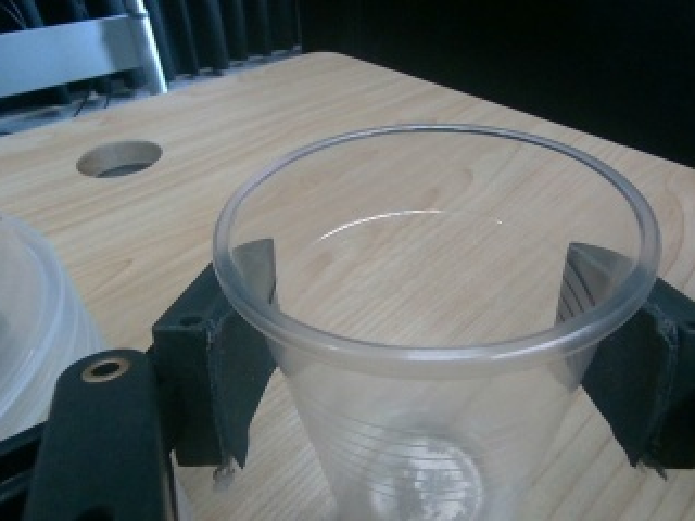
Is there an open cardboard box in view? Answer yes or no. no
